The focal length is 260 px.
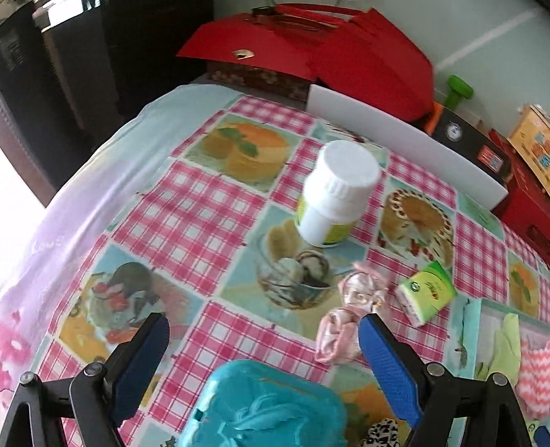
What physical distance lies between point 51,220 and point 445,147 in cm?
58.0

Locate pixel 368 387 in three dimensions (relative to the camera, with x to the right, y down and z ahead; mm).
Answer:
(85, 143, 185)

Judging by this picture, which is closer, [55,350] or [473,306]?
[55,350]

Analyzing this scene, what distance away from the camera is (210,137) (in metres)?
0.321

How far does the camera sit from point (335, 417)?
10.5cm

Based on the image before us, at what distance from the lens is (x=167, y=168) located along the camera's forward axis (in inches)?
11.24

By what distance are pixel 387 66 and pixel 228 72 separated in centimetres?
38.5

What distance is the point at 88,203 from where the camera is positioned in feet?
0.803

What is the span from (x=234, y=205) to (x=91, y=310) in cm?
18.3

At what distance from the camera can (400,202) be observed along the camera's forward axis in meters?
0.304

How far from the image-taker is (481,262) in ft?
0.891

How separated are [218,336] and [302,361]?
0.076 metres

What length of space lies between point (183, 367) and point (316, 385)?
0.399 feet

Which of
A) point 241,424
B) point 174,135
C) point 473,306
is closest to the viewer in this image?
point 241,424

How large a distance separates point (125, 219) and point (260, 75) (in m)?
0.460

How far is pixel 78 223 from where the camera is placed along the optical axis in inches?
9.05

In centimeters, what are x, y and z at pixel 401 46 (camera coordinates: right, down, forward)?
(26.5, -37.2, 39.4)

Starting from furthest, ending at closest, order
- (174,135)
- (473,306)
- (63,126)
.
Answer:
(63,126) → (174,135) → (473,306)

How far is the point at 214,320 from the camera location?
0.207m

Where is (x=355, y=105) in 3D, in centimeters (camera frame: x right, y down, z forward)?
(13.2, -19.5, 38.0)

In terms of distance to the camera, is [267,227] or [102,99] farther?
[102,99]

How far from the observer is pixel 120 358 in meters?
0.067

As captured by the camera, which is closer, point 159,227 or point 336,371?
point 336,371
